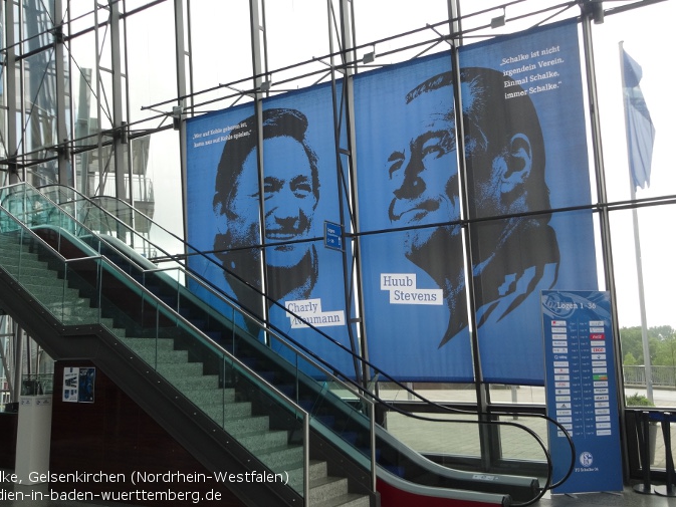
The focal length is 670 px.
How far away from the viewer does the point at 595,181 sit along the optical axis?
850 centimetres

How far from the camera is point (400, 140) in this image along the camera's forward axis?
9.93 m

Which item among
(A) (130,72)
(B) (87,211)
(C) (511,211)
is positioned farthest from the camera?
(A) (130,72)

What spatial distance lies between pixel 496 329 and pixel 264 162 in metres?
4.91

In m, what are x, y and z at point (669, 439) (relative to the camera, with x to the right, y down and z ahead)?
(3.72, 2.09, 7.57)

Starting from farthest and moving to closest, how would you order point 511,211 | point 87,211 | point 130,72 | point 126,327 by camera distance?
point 130,72, point 87,211, point 511,211, point 126,327

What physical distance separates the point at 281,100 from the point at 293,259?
270cm

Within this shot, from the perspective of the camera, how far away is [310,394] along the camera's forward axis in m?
7.16

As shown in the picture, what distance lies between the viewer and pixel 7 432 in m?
9.60

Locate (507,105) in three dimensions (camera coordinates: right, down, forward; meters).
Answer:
(2.28, -1.99, 9.06)

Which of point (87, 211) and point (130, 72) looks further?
point (130, 72)

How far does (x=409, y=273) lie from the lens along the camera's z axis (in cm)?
964

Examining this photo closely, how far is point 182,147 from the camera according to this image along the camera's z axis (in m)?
12.5

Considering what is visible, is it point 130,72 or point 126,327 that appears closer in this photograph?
point 126,327

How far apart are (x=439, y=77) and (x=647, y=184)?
10.4ft

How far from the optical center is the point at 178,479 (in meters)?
6.80

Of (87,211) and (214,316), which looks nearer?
(214,316)

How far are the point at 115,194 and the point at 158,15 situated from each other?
3.58 m

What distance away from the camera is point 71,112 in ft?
48.0

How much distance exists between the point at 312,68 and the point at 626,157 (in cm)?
514

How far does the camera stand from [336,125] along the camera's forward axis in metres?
10.4

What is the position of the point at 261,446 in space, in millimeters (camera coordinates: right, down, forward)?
(-713, 1801, 6279)

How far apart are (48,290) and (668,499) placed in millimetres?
7398
